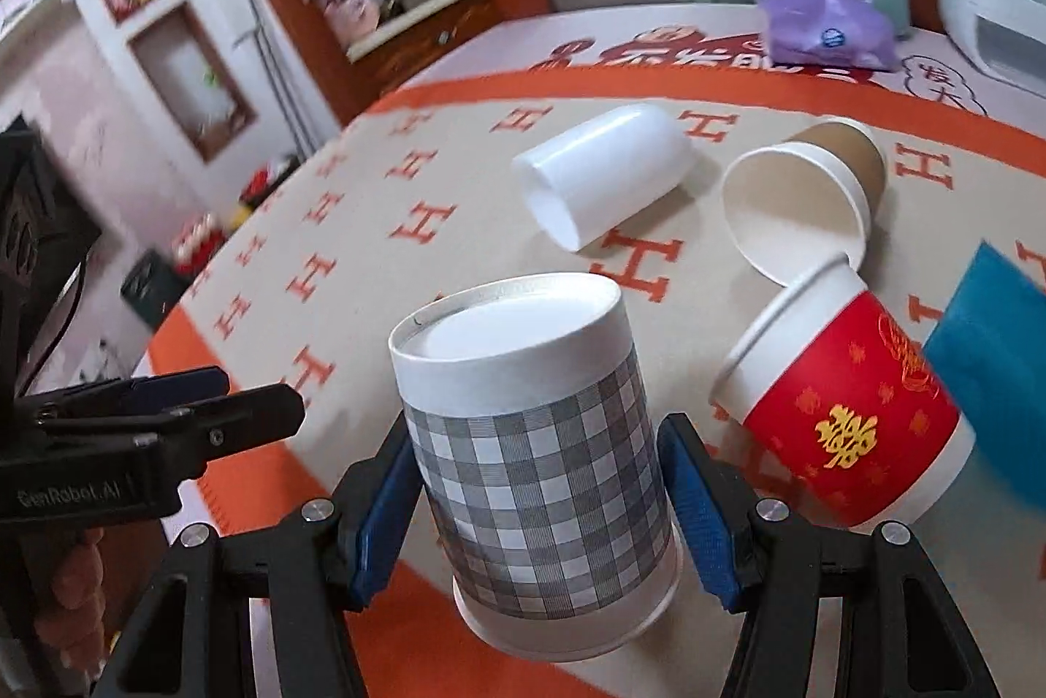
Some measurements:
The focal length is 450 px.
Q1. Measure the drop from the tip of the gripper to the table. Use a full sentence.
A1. The tool tip's height over the table is 0.058 meters.

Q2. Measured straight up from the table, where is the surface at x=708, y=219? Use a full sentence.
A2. The surface at x=708, y=219 is 0.000 meters above the table.

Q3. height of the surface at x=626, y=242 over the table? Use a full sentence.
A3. Measured up from the table, the surface at x=626, y=242 is at 0.000 meters.

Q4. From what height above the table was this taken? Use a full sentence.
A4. The lens's height over the table is 0.174 meters.

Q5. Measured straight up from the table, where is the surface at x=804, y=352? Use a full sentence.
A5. The surface at x=804, y=352 is 0.065 meters above the table.

